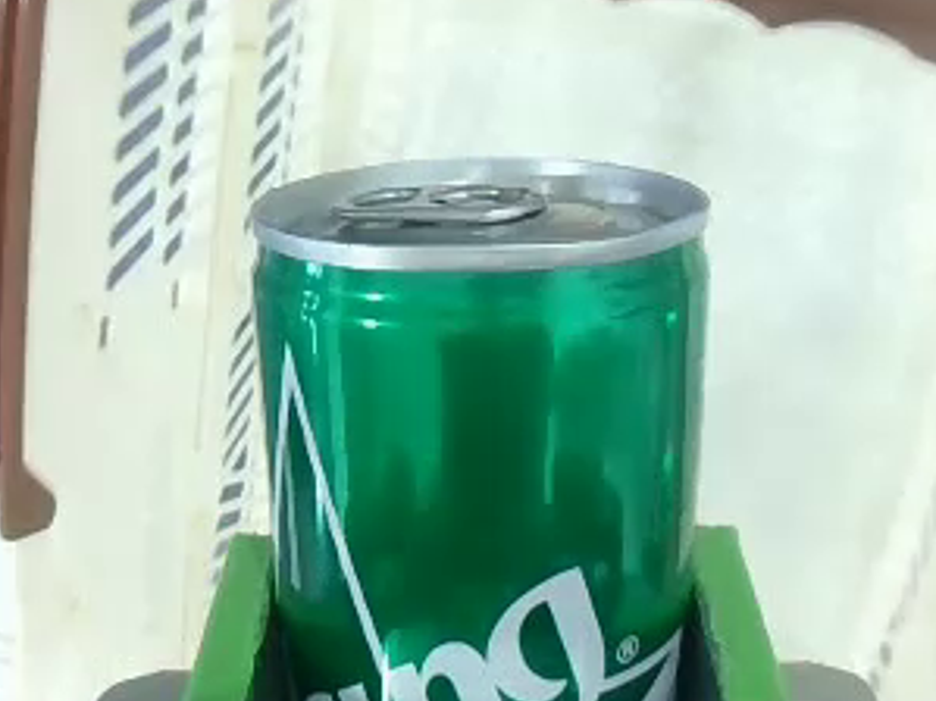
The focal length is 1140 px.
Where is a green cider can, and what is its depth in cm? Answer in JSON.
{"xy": [477, 323], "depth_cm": 10.6}
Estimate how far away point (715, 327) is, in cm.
38.9
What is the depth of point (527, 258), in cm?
10.5
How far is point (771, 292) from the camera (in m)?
0.380
